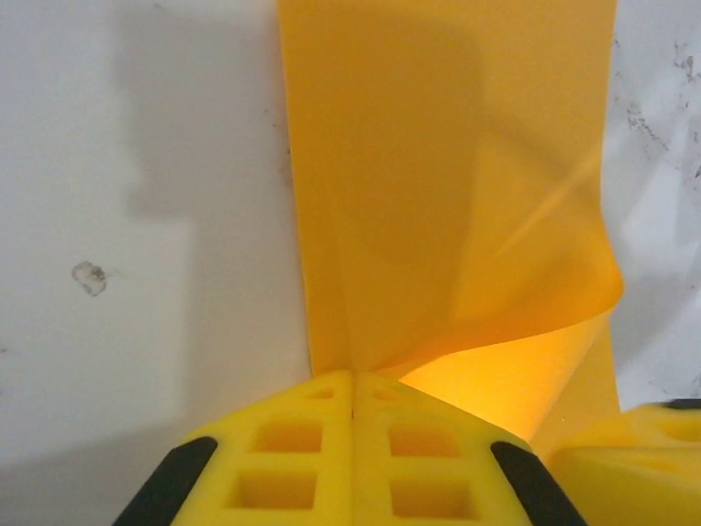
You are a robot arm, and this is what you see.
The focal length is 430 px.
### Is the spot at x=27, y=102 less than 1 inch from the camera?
no

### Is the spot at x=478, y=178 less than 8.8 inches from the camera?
yes

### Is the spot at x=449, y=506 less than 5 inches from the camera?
yes

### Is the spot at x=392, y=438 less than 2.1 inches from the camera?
no

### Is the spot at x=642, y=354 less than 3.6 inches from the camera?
no

